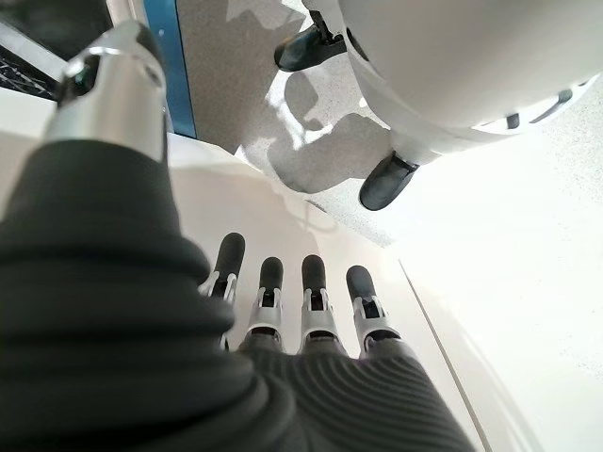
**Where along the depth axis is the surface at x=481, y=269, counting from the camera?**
The surface at x=481, y=269 lies at roughly 60.8 centimetres from the camera.

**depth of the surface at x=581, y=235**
The distance between the lens and the surface at x=581, y=235 is 56.7 centimetres.

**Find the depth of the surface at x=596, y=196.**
In camera coordinates, the surface at x=596, y=196 has a depth of 54.9 centimetres.

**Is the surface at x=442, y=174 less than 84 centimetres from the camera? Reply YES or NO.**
YES

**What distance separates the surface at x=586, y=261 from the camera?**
The estimated depth of the surface at x=586, y=261 from the camera is 57.2 centimetres.

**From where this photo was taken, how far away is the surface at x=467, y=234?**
The depth at the surface at x=467, y=234 is 60.6 centimetres.

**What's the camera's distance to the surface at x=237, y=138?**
Along the camera's viewing axis, the surface at x=237, y=138 is 67.6 centimetres out.

